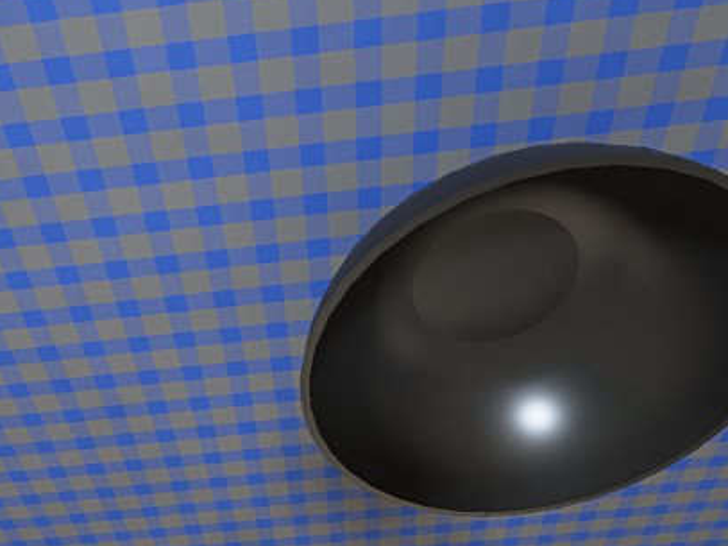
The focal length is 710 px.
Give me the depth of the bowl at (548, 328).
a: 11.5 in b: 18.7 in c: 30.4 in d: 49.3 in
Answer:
a
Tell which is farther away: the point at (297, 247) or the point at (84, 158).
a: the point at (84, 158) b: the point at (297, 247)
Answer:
b
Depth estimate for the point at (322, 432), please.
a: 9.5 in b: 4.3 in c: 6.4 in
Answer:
a
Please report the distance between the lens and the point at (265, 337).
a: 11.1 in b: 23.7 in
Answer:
a
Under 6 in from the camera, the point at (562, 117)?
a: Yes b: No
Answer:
b
